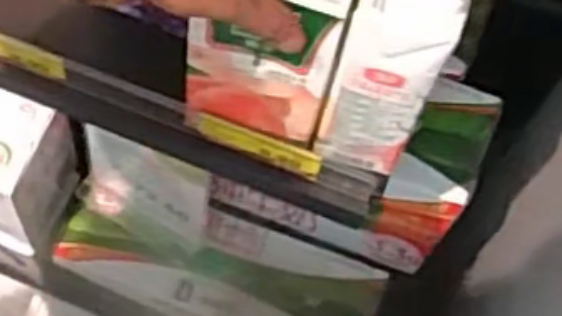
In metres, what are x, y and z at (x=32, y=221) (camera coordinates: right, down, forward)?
(-0.265, 0.068, 1.031)

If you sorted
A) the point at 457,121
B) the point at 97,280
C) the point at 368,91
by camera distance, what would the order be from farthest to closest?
the point at 97,280, the point at 457,121, the point at 368,91

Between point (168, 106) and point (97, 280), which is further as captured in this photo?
point (97, 280)

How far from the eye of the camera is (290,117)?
67.5 cm

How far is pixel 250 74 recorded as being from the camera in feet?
2.091

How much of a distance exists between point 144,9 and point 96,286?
42.9 centimetres

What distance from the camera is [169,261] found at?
104.8 centimetres

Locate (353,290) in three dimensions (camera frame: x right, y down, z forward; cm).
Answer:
(7.6, 14.1, 106.1)

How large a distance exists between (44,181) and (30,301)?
0.172 meters

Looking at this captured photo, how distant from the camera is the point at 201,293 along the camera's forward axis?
1.034 m

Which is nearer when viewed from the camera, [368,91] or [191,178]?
[368,91]

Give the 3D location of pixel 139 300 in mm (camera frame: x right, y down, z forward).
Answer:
(-154, 156, 1067)

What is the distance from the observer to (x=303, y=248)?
42.24 inches

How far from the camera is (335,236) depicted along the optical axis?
3.479 ft

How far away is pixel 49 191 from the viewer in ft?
3.414

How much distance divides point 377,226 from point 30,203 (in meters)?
0.355

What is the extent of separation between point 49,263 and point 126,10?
16.84 inches

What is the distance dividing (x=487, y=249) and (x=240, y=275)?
26.2cm

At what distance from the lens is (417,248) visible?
99.7 centimetres

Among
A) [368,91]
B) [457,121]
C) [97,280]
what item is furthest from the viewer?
[97,280]

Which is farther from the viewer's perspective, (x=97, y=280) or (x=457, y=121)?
(x=97, y=280)

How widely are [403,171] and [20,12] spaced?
0.361 metres

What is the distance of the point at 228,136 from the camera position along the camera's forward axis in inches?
27.79
